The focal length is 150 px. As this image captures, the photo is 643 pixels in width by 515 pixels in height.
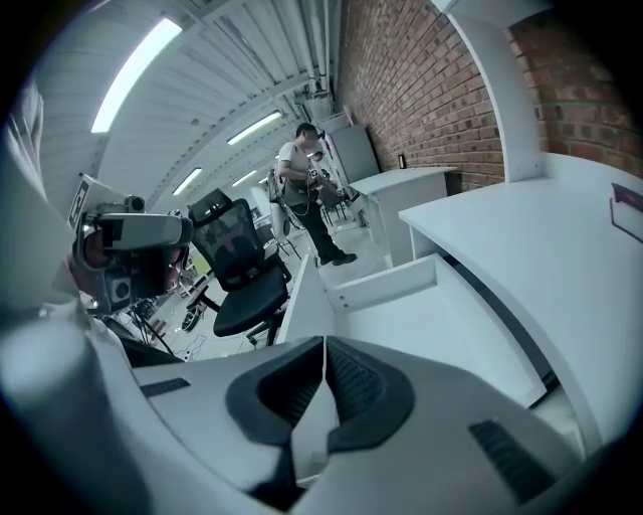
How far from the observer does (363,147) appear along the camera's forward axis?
1.925 m

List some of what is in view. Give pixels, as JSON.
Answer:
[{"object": "person", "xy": [306, 191]}]

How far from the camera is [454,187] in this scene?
806 mm

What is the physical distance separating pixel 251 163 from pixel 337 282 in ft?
13.069

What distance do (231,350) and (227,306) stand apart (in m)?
0.736

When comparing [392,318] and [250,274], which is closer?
[392,318]

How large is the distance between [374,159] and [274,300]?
238.2cm

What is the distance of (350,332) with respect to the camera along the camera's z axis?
35.6cm

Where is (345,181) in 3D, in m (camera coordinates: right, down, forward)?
(0.290, -1.314, 2.265)

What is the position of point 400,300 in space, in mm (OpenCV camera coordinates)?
(194, 98, 373)

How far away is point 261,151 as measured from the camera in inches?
128.82

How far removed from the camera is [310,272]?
1.133 feet

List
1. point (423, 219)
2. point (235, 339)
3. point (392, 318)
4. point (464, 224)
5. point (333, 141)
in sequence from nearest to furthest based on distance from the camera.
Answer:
point (464, 224) → point (423, 219) → point (392, 318) → point (235, 339) → point (333, 141)

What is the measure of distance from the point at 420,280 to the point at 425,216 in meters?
0.178

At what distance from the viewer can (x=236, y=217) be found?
0.970m

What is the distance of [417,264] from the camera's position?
1.124ft

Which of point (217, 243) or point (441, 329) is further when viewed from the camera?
point (217, 243)

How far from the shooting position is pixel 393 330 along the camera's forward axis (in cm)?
31.7
